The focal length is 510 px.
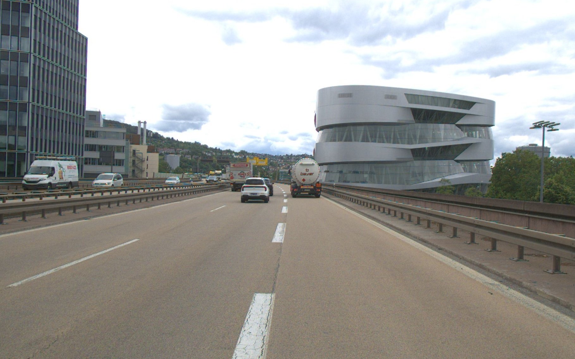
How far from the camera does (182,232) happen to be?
1499 cm

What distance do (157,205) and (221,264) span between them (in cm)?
2048

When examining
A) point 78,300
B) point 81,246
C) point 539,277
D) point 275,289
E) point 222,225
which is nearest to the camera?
point 78,300

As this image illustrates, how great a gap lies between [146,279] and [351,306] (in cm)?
332

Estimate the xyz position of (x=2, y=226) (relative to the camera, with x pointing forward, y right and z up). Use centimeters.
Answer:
(1520, -848, -133)

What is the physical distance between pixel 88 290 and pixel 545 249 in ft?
23.0

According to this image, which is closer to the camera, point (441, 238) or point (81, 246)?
point (81, 246)

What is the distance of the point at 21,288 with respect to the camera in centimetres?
711

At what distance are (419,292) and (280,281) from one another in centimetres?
208

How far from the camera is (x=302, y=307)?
628 cm

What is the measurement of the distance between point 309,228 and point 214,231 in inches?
125

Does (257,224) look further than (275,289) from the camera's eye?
Yes

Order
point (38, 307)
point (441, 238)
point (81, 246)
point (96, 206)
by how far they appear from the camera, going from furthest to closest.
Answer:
point (96, 206), point (441, 238), point (81, 246), point (38, 307)

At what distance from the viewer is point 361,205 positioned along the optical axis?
97.4 feet

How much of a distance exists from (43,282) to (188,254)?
336 cm

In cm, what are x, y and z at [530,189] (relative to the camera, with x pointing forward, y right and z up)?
(7460, 3554, -147)

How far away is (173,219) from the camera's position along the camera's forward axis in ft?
64.2

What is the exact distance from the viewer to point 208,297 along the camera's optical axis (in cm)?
673

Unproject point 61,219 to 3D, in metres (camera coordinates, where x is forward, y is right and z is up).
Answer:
(17.82, -7.88, -1.35)

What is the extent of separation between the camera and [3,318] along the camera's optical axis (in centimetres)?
569

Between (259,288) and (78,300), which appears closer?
(78,300)

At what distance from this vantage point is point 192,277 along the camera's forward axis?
26.6 ft

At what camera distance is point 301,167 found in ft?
145
